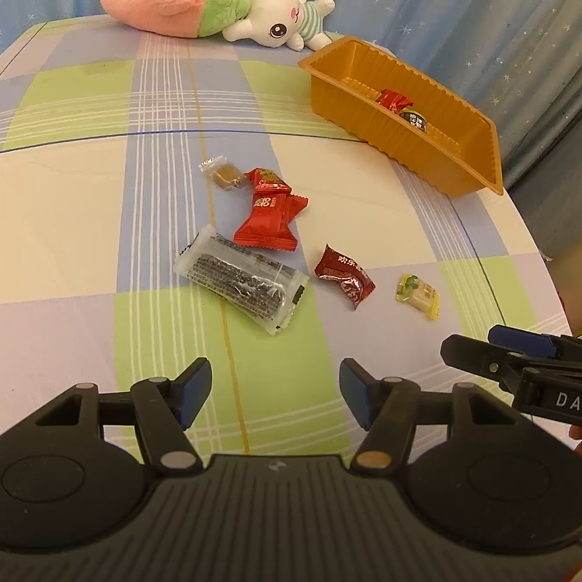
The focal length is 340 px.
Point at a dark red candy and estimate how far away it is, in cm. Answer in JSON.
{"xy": [343, 276], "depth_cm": 25.6}
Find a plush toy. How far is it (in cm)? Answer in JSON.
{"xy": [240, 17], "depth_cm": 39.0}
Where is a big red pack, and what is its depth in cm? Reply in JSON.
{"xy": [269, 220], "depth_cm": 25.3}
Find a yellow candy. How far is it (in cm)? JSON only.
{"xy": [417, 295], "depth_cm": 27.2}
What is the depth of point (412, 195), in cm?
35.4
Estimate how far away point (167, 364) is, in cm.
20.8
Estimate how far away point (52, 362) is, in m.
0.184
